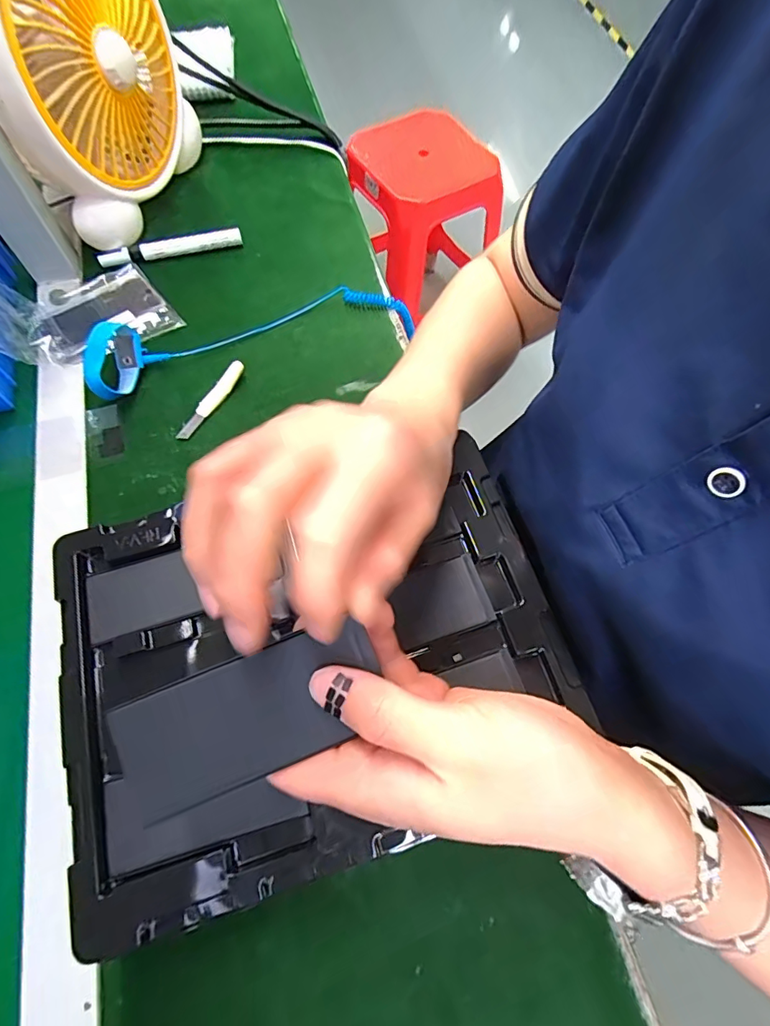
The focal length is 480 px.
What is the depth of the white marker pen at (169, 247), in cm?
49.7
